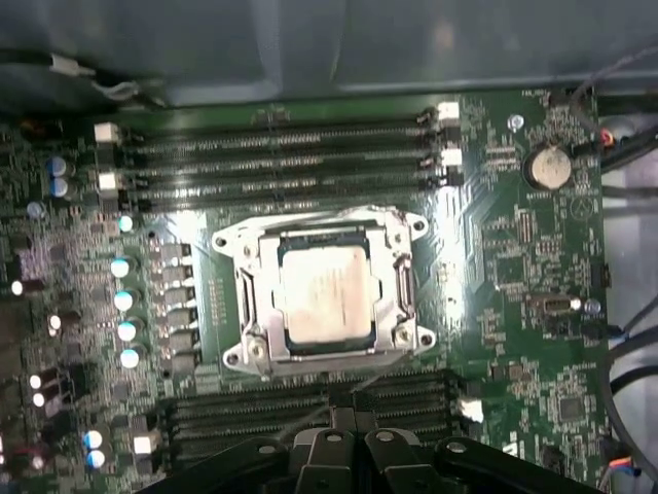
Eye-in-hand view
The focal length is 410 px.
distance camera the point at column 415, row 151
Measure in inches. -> It's 7.6in away.
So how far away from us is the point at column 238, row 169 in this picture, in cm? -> 19.1cm or so.
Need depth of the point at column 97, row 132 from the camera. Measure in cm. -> 17.0cm.
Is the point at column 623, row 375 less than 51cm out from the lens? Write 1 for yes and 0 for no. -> 1
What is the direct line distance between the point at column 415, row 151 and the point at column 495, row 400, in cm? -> About 13.2cm apart.
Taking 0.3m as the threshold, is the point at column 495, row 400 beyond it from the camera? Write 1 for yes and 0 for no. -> 0
